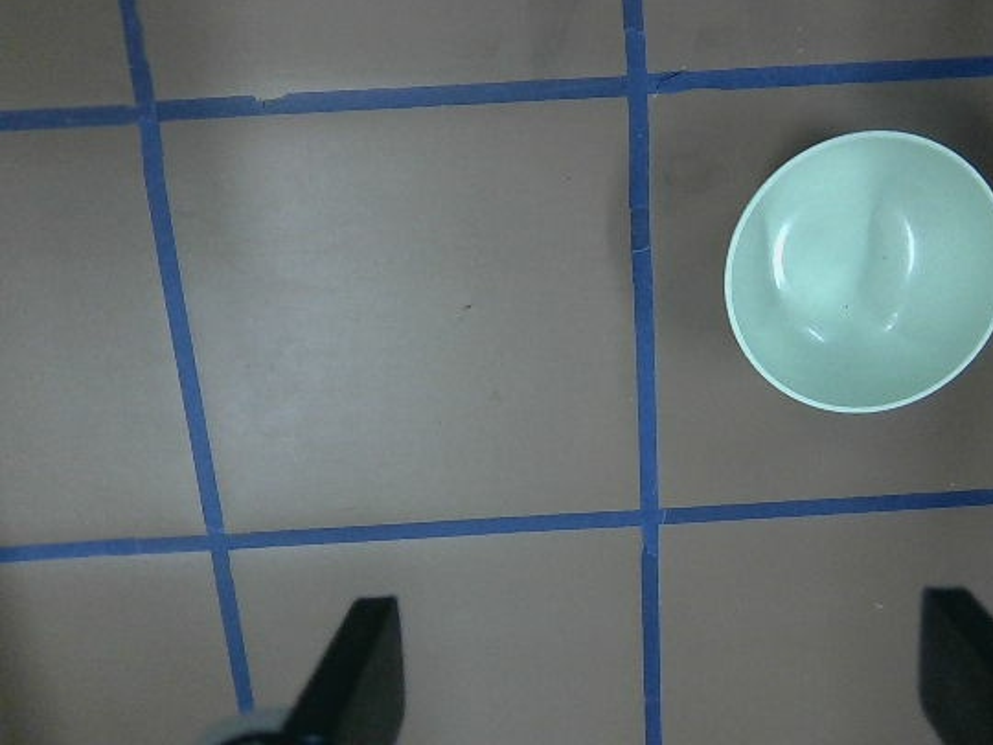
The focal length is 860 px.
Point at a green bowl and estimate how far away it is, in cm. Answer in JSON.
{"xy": [868, 271], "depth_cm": 45.1}
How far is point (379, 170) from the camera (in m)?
0.435
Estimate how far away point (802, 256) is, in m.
0.448
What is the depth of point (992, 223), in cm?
39.7
